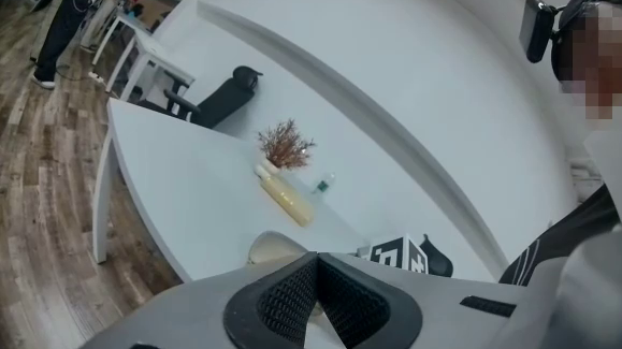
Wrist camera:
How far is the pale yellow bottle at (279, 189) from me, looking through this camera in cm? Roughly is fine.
59

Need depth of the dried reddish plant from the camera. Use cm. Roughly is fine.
60

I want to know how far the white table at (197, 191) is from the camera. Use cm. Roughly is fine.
31

